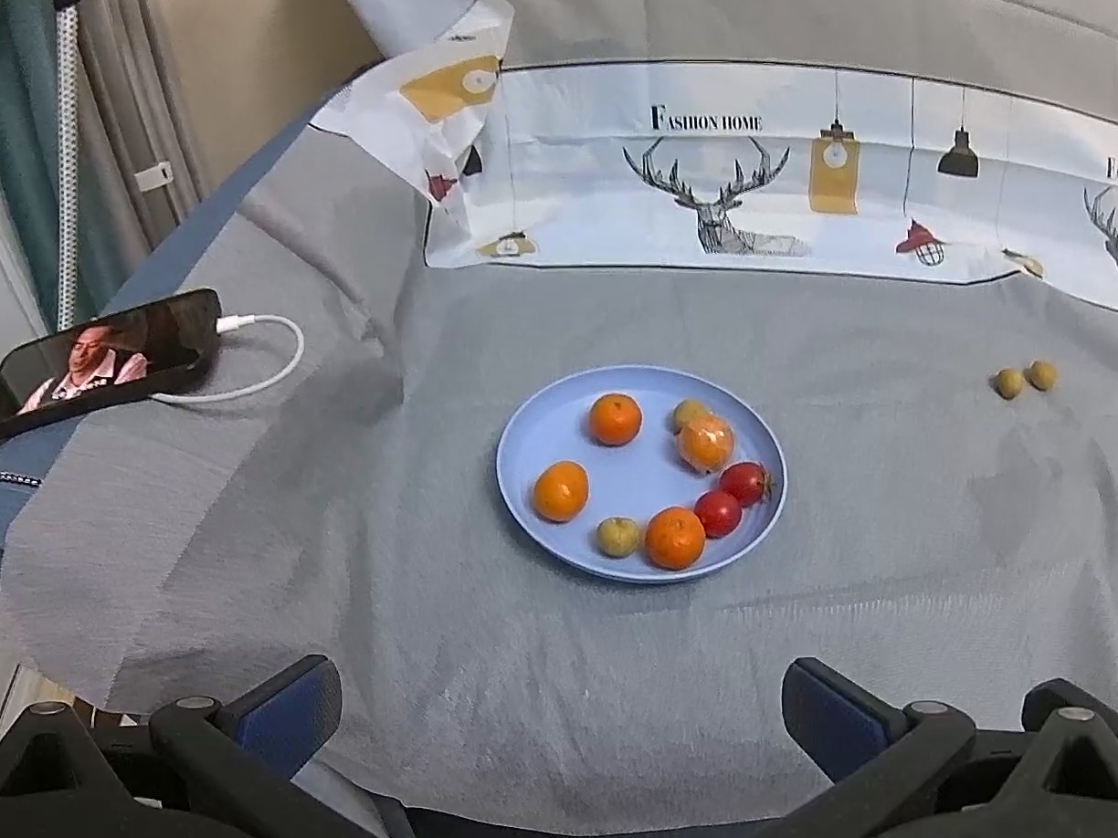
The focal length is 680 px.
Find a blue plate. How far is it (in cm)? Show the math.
Position in the image: (643, 476)
Opposite edges: (497, 474), (785, 474)
Span in the image = 785 − 497 = 288 px
Real span ≈ 18.7 cm
Depth = focal length × real span / span in the image = 680 × 18.7 / 288 = 44.2 cm
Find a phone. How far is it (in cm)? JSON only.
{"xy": [126, 356], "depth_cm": 30.0}
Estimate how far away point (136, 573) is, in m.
0.247
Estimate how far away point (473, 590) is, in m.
0.400
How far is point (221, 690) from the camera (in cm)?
27.4
